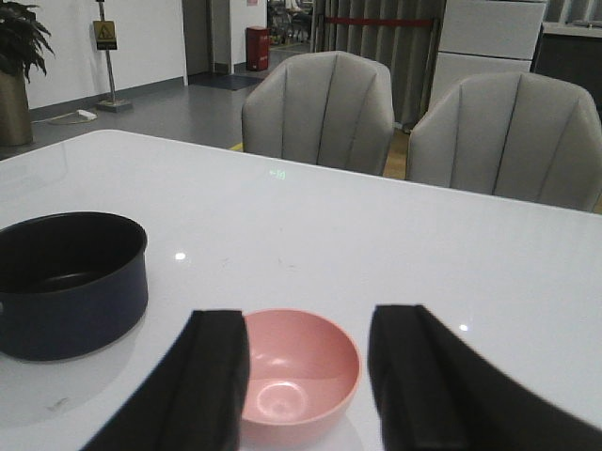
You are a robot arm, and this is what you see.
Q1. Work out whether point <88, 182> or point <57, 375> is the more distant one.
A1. point <88, 182>

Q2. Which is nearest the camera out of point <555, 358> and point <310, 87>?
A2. point <555, 358>

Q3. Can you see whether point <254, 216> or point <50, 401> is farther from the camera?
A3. point <254, 216>

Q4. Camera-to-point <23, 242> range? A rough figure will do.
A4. roughly 21 in

